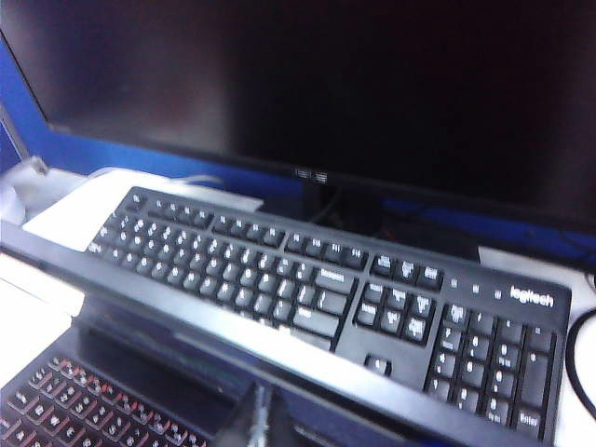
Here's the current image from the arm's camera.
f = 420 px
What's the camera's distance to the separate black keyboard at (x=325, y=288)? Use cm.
36.1 cm.

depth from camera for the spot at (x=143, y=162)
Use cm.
65.0 cm.

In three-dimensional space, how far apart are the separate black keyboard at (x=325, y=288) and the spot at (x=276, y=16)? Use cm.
21.2 cm.

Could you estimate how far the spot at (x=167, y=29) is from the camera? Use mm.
302 mm.

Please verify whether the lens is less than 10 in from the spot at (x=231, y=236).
No.

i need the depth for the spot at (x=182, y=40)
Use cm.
30.2 cm.

